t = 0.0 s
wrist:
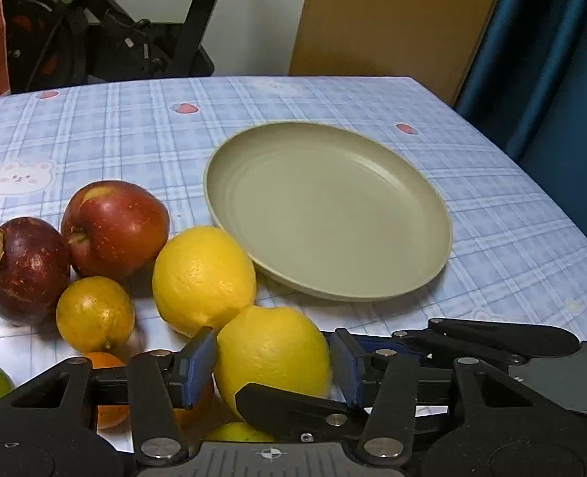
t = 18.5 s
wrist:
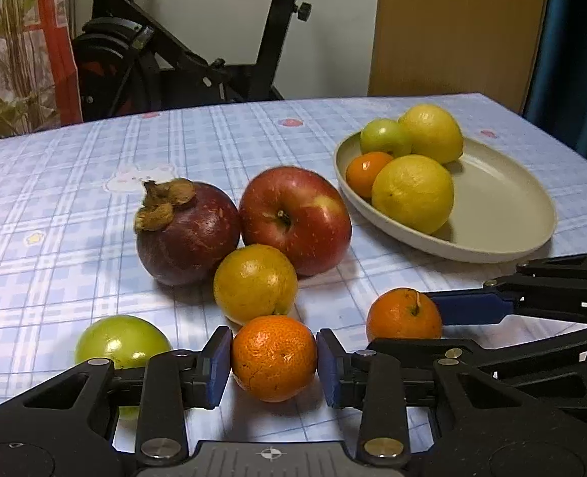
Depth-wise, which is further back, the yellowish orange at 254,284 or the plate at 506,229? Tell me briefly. The plate, it's more distant.
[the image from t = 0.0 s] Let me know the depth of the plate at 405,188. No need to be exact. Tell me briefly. About 0.34 meters from the camera.
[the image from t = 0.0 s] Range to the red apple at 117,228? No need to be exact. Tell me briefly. 0.19 meters or so.
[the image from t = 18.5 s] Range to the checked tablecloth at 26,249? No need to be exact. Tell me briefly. Looks like 0.24 meters.
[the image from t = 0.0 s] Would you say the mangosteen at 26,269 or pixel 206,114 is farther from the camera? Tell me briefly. Pixel 206,114 is further away.
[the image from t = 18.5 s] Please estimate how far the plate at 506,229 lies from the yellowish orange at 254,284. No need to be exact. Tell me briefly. Approximately 0.22 meters.
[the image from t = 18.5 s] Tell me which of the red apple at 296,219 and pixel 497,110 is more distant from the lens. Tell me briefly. Pixel 497,110, I'd say.
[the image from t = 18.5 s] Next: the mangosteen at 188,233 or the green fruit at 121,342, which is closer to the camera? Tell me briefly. Going with the green fruit.
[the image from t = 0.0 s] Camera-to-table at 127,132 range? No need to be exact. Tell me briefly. 0.33 meters or so.
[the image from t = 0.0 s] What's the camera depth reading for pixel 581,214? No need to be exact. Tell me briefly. It's 0.44 meters away.
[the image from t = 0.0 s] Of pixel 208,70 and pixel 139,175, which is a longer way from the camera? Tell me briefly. Pixel 208,70 is farther.
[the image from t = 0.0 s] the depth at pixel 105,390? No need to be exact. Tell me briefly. Its depth is about 0.09 meters.
